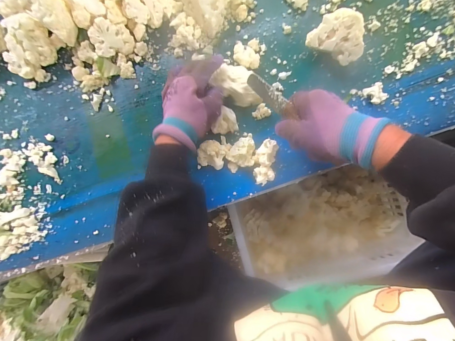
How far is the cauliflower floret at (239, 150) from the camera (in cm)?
37.8
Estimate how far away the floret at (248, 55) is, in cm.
38.7
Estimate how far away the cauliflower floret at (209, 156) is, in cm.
37.9
